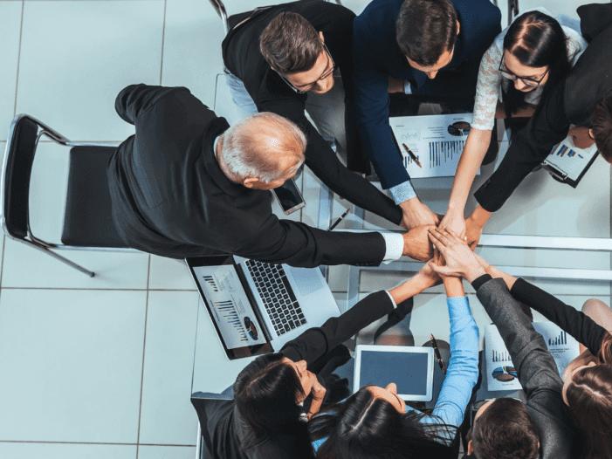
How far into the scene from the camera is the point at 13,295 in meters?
2.71

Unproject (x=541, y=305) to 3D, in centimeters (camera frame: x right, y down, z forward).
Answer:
(79, 26, 169)

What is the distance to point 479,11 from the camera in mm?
1686

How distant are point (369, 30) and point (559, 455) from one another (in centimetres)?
146

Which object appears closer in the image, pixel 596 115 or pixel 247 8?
pixel 596 115

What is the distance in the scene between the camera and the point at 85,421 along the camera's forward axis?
8.47 feet

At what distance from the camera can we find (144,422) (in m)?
2.57

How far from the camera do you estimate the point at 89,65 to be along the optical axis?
9.45 feet

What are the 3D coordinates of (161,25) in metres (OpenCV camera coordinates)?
(-0.82, -1.16, 2.87)

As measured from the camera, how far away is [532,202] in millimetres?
2030

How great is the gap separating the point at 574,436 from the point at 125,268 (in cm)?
217

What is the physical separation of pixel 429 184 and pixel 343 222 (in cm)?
37

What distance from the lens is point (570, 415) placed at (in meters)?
1.47

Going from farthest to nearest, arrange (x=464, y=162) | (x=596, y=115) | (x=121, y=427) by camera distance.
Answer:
(x=121, y=427), (x=464, y=162), (x=596, y=115)

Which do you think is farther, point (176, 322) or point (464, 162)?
point (176, 322)

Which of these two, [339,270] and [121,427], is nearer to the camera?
[339,270]

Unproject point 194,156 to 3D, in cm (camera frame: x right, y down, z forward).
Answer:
(-32, -21, 144)

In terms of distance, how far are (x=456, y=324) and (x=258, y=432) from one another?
732mm

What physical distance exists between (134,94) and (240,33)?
44cm

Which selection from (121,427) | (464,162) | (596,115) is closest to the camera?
(596,115)

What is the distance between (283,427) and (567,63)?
1.48 metres

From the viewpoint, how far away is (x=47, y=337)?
2.67 meters

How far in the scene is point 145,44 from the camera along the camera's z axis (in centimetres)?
287
